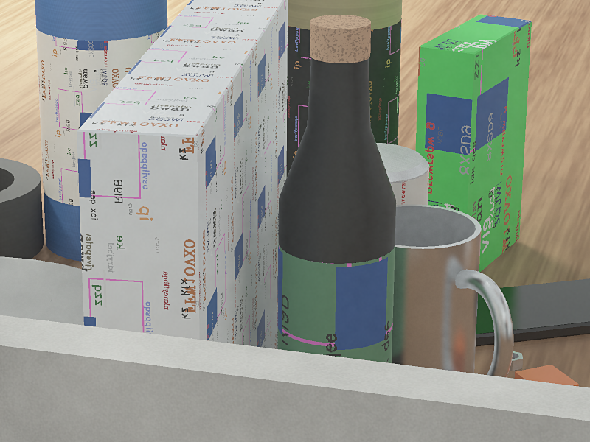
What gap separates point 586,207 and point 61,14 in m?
0.425

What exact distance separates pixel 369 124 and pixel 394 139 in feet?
1.117

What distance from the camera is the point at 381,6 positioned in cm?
114.1

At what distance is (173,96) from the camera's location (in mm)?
784

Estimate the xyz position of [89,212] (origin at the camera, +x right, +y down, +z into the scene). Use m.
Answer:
(-0.090, -0.004, 0.747)

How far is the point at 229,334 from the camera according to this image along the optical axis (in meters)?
0.844

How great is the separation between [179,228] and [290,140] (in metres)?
0.439

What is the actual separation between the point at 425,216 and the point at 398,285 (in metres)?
0.068

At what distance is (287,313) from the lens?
87.6cm

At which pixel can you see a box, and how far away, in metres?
[476,124], 1.097 metres

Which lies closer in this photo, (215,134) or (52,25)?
(215,134)

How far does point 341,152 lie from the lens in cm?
84.4

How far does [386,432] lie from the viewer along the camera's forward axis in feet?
1.515

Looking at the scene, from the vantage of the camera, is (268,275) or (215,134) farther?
(268,275)

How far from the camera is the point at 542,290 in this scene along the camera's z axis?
3.612ft

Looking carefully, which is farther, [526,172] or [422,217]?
[526,172]

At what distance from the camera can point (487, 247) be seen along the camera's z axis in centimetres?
115.5

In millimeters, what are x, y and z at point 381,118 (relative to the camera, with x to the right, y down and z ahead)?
(59, -70, 1170)
